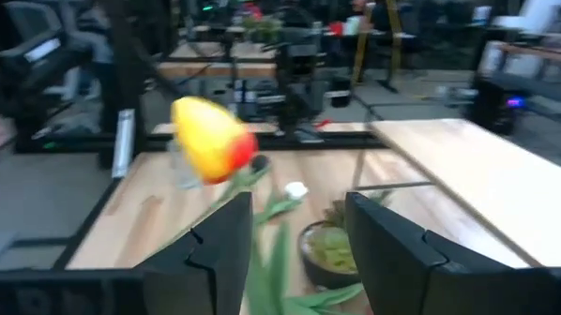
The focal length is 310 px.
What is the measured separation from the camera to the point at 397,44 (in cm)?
418.4

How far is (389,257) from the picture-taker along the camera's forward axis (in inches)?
2.96

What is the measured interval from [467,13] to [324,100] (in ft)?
14.16

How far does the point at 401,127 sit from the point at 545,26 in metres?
3.96

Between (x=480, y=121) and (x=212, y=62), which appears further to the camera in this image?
(x=480, y=121)

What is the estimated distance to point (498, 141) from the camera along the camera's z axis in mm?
497

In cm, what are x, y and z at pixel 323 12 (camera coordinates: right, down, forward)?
(53.0, -179.9, 378.7)

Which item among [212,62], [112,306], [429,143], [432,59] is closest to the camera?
[112,306]

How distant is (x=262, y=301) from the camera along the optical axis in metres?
0.38

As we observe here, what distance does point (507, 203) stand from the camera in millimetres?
341

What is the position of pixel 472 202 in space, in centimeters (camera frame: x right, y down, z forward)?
(21.5, 5.0, 34.3)

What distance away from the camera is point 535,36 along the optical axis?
10.779ft

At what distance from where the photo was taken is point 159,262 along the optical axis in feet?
0.20

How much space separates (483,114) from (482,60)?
32.19 inches

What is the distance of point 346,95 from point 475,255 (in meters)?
0.54

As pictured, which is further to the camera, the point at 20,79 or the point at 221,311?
the point at 20,79

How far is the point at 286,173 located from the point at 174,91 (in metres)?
0.31

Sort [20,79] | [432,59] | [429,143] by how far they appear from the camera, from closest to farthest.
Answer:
[429,143] < [20,79] < [432,59]

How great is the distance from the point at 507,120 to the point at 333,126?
3155 mm

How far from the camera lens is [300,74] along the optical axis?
0.54 m

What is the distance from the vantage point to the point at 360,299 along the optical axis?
1.283ft

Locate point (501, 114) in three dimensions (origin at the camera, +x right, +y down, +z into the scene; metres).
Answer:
(2.254, -0.435, 3.115)

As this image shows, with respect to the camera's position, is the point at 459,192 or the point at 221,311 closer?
the point at 221,311
